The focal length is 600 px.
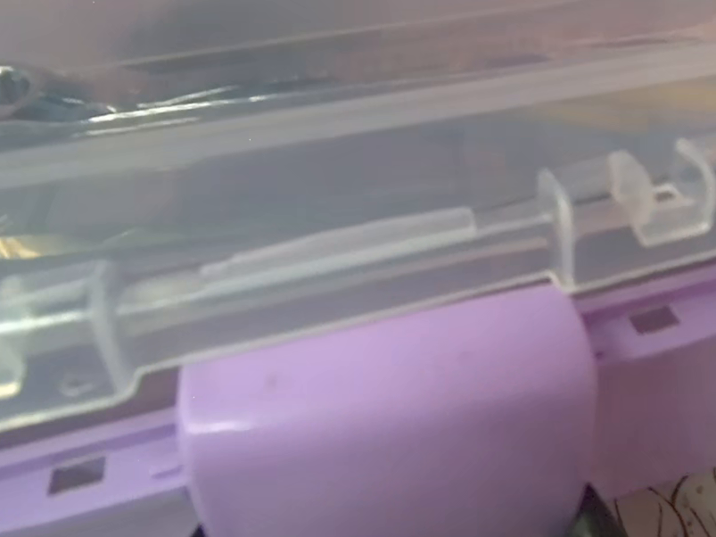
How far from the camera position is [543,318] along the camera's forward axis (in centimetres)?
7.2

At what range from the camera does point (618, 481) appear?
0.461ft

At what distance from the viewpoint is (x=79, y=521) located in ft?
0.265

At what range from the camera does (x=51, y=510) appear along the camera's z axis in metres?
0.080

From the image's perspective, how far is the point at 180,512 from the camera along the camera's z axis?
92 mm

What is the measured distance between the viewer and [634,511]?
0.150m
